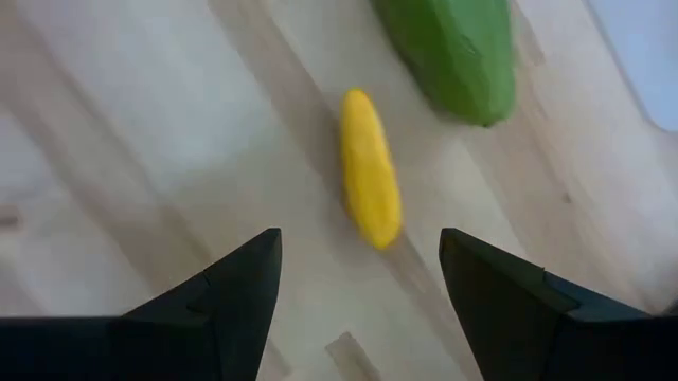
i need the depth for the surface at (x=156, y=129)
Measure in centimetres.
About 13.0 cm.
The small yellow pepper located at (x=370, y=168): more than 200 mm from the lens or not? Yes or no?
No.
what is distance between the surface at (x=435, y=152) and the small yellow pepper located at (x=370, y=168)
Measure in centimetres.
Around 3.7 cm.
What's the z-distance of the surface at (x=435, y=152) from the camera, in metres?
0.152 m.
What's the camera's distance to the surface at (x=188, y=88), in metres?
0.131 m or so.
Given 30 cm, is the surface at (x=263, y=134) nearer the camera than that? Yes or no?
Yes.
